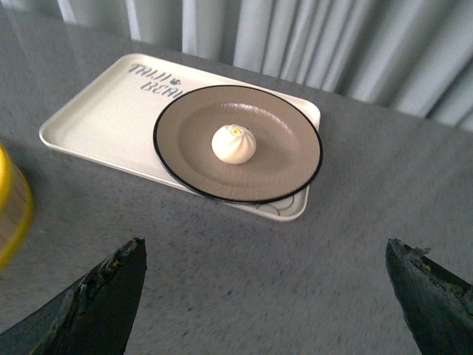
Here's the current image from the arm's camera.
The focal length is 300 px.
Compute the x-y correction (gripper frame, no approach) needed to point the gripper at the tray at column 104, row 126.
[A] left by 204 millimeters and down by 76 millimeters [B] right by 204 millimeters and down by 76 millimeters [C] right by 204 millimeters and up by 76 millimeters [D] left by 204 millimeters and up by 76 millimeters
[A] left by 204 millimeters and down by 76 millimeters
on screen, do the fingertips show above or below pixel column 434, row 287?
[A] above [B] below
[A] above
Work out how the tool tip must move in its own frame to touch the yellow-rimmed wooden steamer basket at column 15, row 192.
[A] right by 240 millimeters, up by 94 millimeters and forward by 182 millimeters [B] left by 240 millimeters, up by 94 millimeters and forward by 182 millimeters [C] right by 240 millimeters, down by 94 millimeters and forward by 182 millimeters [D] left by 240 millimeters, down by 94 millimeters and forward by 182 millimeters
[D] left by 240 millimeters, down by 94 millimeters and forward by 182 millimeters
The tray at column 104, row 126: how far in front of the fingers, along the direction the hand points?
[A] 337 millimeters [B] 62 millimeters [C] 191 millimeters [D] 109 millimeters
[A] 337 millimeters
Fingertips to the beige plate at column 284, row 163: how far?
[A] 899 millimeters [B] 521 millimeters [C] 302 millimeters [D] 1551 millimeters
[C] 302 millimeters
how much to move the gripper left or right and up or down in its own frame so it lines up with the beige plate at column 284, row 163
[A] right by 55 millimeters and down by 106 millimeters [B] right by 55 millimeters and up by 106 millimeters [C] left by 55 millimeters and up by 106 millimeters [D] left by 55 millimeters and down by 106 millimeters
[A] right by 55 millimeters and down by 106 millimeters
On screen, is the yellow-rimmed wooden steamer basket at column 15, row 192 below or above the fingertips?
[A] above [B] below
[A] above
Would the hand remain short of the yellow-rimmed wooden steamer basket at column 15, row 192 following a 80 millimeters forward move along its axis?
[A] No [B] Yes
[B] Yes
